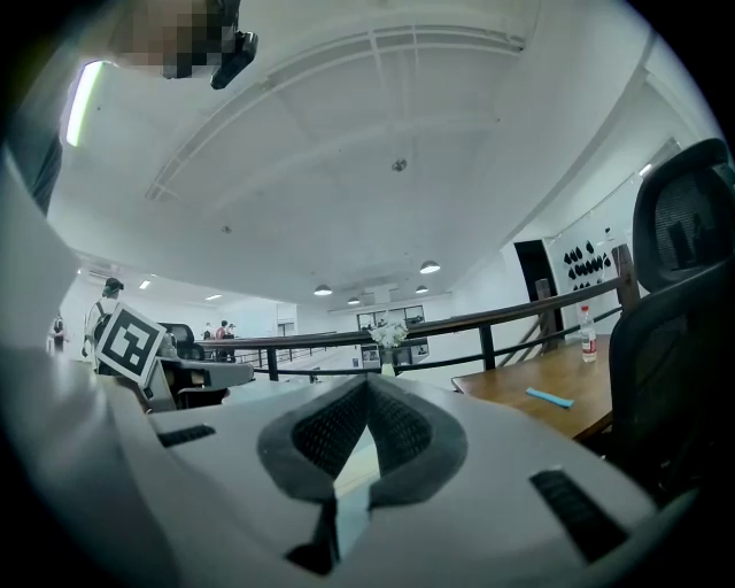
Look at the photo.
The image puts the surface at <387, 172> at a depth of 8.3 feet.
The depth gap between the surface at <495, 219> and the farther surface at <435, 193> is 1.8 feet.
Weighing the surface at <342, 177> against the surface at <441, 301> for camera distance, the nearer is the surface at <342, 177>.
